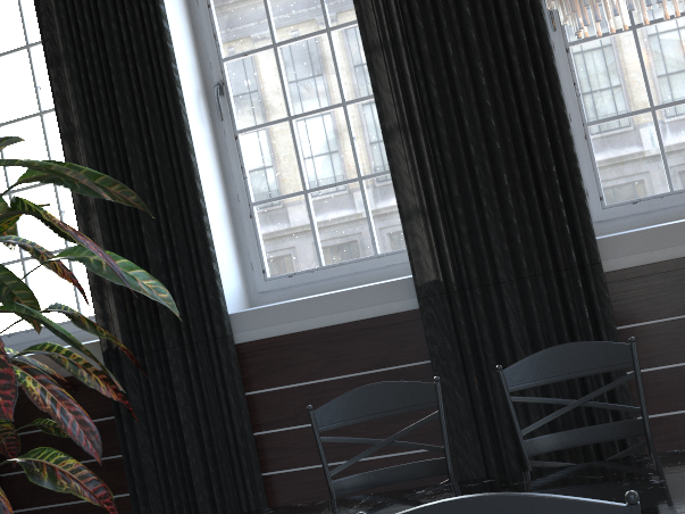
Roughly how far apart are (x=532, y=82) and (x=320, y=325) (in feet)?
4.31

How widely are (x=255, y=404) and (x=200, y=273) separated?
0.60 metres

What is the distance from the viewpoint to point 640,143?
416 cm

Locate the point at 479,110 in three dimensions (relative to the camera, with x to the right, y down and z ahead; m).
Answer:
(0.54, -0.57, 3.94)

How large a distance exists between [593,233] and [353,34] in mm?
1441

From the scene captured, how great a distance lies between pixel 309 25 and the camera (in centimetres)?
454

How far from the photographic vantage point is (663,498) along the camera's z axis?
2143 mm

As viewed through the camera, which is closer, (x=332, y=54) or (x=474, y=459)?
(x=474, y=459)

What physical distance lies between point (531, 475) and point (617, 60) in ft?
7.22

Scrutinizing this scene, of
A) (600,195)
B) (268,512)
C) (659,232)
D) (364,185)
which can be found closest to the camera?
(268,512)

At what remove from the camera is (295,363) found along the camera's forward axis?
4265 mm

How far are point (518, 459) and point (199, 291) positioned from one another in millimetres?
1470

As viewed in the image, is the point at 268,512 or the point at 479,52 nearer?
the point at 268,512

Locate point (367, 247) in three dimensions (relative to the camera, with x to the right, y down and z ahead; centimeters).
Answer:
(11, -4, 452)

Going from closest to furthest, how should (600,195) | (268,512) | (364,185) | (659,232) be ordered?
1. (268,512)
2. (659,232)
3. (600,195)
4. (364,185)

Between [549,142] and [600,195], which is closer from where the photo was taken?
[549,142]

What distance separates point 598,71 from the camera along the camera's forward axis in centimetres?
419

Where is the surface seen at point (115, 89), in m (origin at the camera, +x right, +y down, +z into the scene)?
(-0.99, -0.73, 4.33)

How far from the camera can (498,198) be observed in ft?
12.9

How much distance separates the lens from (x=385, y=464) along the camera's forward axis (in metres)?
4.17

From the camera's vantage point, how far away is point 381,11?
3992 mm

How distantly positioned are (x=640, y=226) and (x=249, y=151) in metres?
1.77

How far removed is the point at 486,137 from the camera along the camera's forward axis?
155 inches
